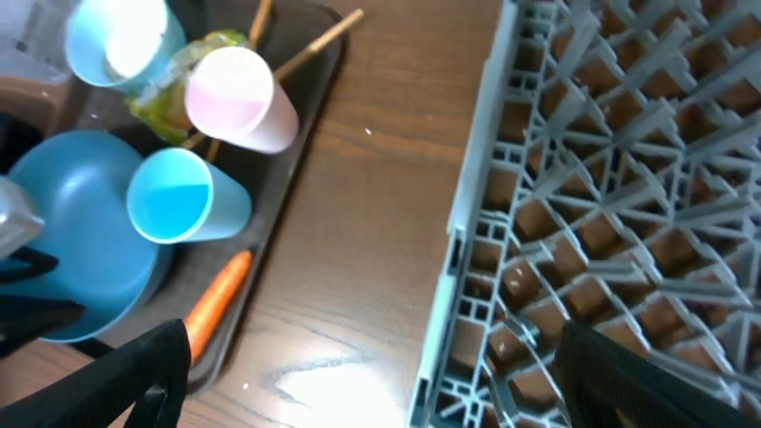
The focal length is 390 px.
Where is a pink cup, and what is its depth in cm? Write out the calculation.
Pixel: (241, 112)
Edges: (230, 143), (259, 56)
Span in pixels = sqrt((259 - 230)^2 + (143 - 56)^2) = 92 px
Actual span: about 7.5 cm
Distance = focal length * actual span / span in pixels = 390 * 7.5 / 92 = 31.8 cm
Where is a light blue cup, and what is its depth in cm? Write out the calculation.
Pixel: (188, 203)
Edges: (161, 242), (213, 165)
Span in pixels = sqrt((213 - 161)^2 + (242 - 165)^2) = 93 px
Actual span: about 7.3 cm
Distance = focal length * actual span / span in pixels = 390 * 7.3 / 93 = 30.6 cm
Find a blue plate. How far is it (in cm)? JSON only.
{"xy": [75, 171], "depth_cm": 39.9}
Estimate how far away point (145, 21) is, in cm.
42.4
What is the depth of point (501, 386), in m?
0.30
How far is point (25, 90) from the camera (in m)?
0.47
